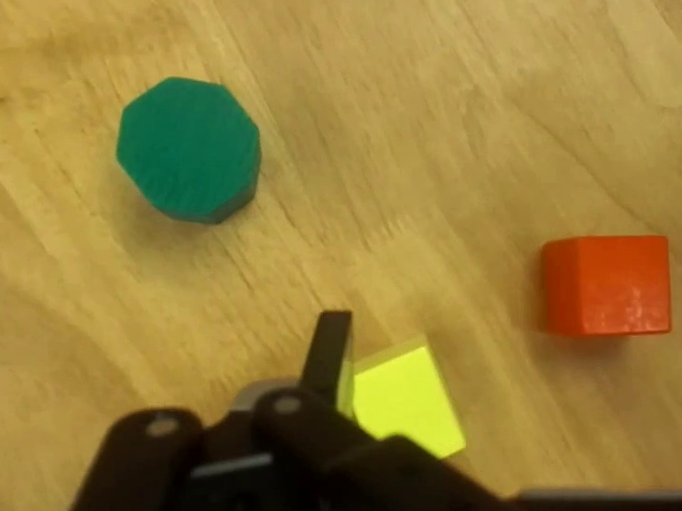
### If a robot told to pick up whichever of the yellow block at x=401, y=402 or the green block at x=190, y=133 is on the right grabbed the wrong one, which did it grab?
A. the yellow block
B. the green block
B

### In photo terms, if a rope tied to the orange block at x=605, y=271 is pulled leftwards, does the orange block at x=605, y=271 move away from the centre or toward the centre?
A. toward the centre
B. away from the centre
A

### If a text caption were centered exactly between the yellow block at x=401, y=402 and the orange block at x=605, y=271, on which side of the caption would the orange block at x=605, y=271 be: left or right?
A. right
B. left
A

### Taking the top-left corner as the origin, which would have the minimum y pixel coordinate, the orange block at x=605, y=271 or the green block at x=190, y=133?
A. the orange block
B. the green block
B

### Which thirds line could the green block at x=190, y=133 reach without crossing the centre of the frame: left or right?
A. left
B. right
A

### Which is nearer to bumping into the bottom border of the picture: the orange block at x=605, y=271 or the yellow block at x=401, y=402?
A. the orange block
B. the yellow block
B

